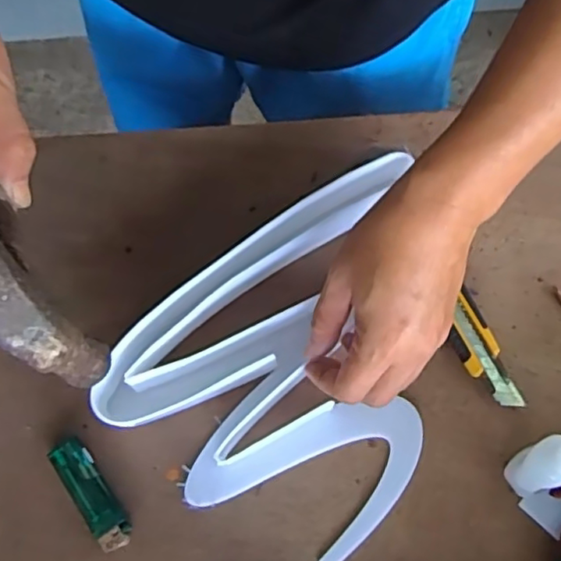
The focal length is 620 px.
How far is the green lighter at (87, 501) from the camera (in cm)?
42.4
